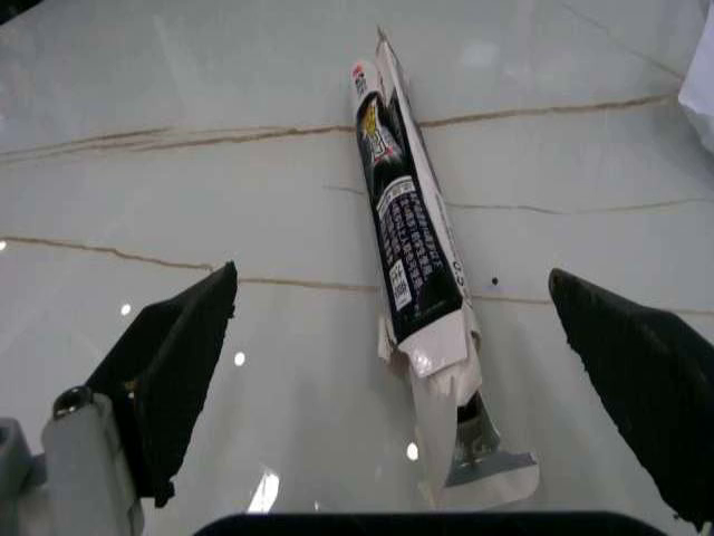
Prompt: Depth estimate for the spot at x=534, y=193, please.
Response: roughly 17.0 cm

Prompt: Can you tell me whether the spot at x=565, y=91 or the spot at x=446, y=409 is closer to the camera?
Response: the spot at x=446, y=409

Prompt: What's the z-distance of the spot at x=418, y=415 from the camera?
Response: roughly 11.0 cm

